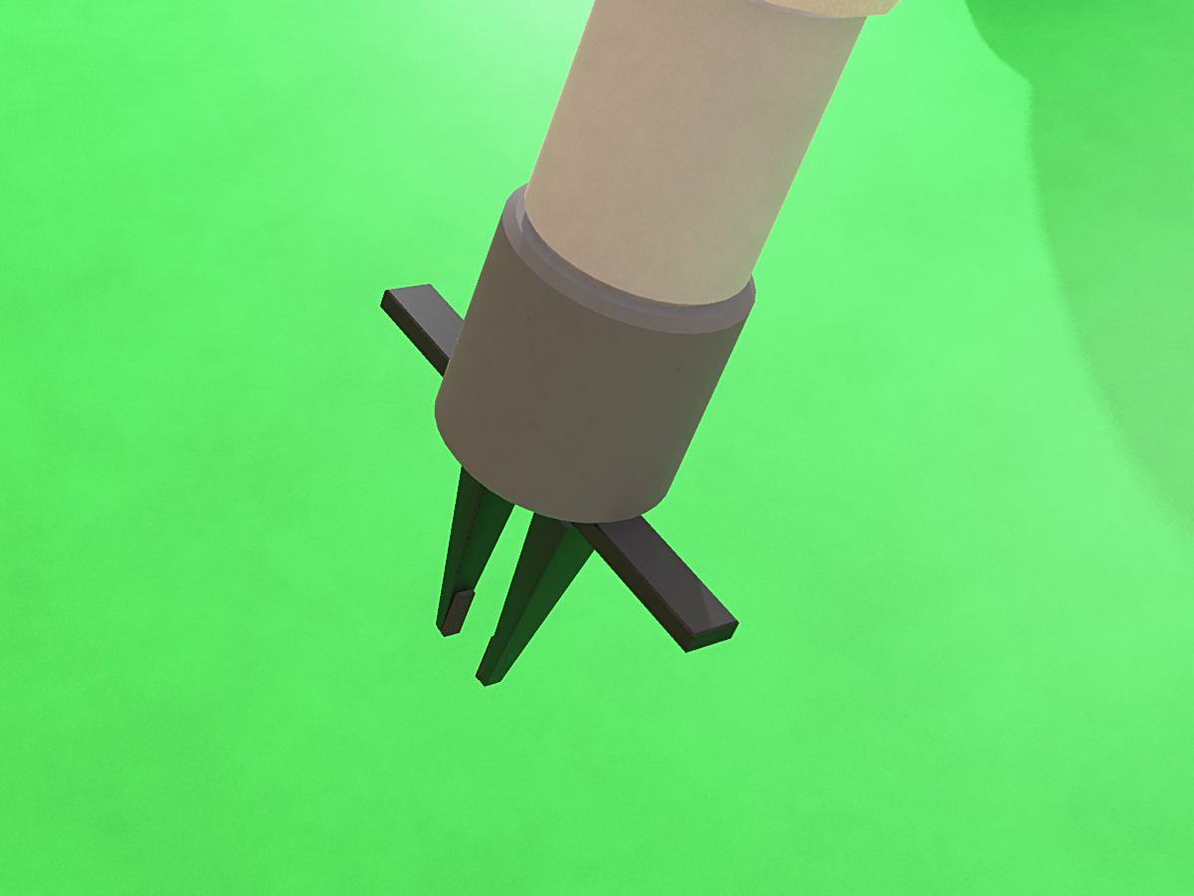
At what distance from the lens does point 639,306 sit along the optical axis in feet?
1.375

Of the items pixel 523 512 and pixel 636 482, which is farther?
pixel 523 512

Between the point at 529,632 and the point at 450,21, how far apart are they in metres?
0.417

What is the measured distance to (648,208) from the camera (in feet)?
1.327

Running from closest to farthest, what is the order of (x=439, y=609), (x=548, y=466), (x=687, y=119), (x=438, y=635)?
(x=687, y=119) < (x=548, y=466) < (x=439, y=609) < (x=438, y=635)

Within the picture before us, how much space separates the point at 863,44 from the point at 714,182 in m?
0.466

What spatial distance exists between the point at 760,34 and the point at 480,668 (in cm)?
19.2

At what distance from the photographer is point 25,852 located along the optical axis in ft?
2.064

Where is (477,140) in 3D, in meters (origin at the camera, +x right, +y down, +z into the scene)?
(-0.048, -0.123, 0.805)

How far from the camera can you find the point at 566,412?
16.97 inches

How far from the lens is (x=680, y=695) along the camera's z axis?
66.8 centimetres

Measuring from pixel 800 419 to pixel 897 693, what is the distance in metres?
0.114

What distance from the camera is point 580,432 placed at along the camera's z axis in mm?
434

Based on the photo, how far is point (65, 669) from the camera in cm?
66.6

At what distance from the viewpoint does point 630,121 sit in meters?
0.397

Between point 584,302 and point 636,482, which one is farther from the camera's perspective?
point 636,482

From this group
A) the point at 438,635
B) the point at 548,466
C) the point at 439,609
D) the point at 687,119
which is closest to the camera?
the point at 687,119

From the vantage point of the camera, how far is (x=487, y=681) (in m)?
0.503

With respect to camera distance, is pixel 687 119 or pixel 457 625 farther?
pixel 457 625

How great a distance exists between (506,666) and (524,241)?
126 millimetres

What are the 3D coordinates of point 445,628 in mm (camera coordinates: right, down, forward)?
(-39, 46, 514)

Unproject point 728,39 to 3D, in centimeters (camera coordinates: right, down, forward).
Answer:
(2.5, -7.8, 38.2)

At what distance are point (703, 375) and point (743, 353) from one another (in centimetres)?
31.6
